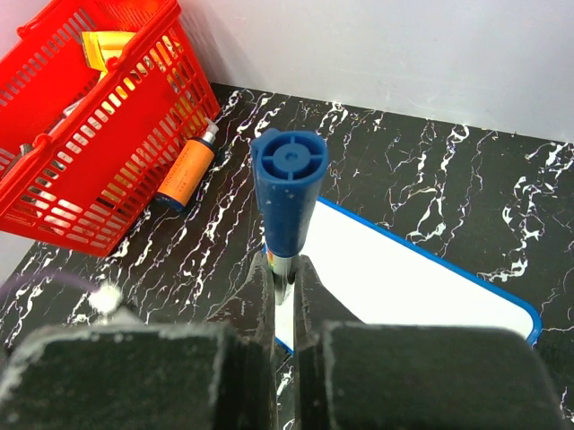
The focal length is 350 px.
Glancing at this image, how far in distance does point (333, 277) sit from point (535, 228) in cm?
28.8

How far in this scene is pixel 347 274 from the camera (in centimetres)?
38.8

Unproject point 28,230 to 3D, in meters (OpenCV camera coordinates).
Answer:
(-0.387, 0.017, 0.512)

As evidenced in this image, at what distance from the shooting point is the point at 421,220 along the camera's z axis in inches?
20.19

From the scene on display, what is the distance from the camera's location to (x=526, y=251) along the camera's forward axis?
45.3cm

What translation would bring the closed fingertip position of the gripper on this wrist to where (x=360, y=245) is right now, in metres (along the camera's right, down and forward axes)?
(0.078, 0.010, 0.232)

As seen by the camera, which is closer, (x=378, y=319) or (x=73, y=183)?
(x=378, y=319)

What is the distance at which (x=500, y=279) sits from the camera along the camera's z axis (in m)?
0.448

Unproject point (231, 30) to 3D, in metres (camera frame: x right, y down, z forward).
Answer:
(-0.102, -0.328, 0.607)

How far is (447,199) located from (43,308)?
74.3 centimetres

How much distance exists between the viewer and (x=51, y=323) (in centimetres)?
63.9

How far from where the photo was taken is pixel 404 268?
0.347m

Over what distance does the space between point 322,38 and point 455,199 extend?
1.026 ft

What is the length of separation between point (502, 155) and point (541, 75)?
0.122 meters

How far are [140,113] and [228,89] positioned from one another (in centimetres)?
25.1

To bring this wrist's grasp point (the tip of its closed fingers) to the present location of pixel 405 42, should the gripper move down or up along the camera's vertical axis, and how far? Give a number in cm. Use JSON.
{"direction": "up", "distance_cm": 25.8}

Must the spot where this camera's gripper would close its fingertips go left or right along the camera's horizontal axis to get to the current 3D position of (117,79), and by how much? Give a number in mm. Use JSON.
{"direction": "left", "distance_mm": 252}

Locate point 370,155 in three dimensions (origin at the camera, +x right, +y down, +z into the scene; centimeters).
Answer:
(13.4, -10.6, 58.7)

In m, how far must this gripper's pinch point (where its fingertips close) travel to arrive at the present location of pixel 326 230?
0.279

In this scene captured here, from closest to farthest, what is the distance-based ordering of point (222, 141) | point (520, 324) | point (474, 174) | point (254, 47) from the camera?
point (520, 324) → point (474, 174) → point (254, 47) → point (222, 141)

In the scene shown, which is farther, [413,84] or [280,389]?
[413,84]

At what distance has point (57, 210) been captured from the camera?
1.780 feet

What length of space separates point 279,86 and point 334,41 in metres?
0.191

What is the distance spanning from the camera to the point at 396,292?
1.125 ft

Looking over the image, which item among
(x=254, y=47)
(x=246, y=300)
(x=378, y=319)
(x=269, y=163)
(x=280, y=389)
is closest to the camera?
(x=269, y=163)

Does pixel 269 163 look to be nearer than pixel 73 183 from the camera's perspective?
Yes

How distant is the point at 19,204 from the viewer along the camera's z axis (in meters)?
0.479
